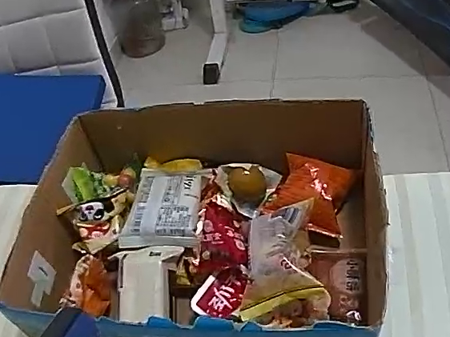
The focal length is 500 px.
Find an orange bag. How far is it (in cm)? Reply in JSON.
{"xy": [323, 182], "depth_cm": 51.5}
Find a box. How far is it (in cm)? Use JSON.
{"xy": [217, 132], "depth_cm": 53.8}
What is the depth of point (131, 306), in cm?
43.1
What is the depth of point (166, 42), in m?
2.113
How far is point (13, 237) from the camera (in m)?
0.558
